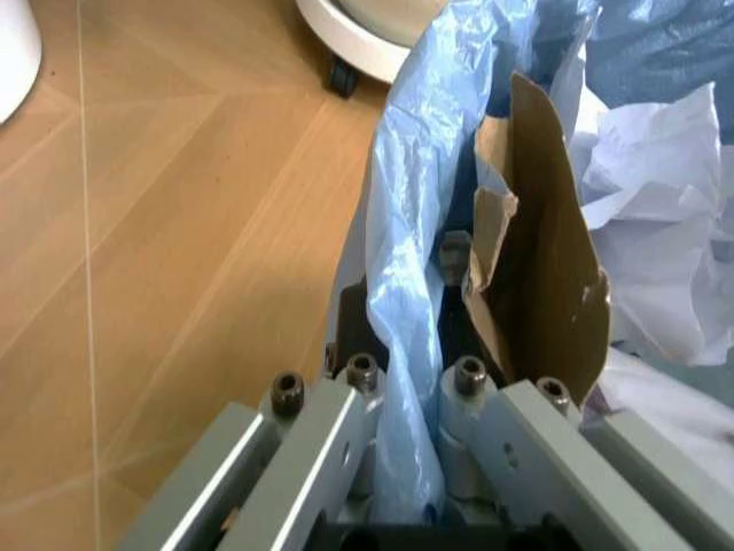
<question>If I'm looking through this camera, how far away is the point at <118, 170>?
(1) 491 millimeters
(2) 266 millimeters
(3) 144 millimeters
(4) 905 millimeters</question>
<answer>1</answer>
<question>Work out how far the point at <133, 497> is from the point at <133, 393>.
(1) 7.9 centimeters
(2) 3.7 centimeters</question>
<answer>1</answer>
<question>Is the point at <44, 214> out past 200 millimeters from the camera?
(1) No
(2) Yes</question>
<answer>2</answer>
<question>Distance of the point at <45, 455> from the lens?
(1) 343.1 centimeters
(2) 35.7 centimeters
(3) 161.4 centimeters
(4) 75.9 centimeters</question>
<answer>2</answer>
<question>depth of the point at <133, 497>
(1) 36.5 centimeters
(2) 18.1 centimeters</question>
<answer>1</answer>
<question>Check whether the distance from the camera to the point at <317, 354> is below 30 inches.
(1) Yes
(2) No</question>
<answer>1</answer>
